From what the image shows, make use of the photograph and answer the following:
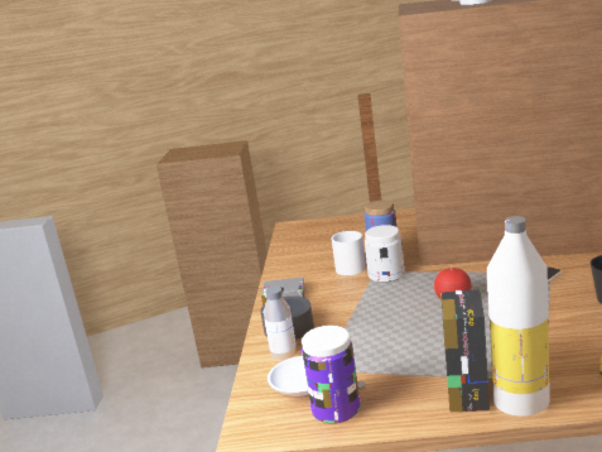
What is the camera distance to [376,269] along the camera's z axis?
164.1cm

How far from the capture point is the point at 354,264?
1.711 m

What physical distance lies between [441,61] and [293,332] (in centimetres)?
63.2

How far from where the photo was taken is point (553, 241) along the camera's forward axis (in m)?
1.648

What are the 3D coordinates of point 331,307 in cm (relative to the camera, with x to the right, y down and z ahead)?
(6.4, 17.3, 158.2)

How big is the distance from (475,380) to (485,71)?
0.688 meters

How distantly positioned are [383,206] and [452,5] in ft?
1.504

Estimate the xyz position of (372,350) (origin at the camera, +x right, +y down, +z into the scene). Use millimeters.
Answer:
(135, 232, 1390)

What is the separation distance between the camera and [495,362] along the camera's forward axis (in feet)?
3.743

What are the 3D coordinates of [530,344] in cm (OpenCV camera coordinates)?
(34.2, 17.6, 109.4)

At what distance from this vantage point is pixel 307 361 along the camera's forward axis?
3.836 feet

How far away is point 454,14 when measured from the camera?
1501mm

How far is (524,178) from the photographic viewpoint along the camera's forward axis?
5.262 feet

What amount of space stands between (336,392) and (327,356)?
0.063 metres

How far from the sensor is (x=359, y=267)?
5.637 feet

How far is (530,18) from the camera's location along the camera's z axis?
4.868 ft
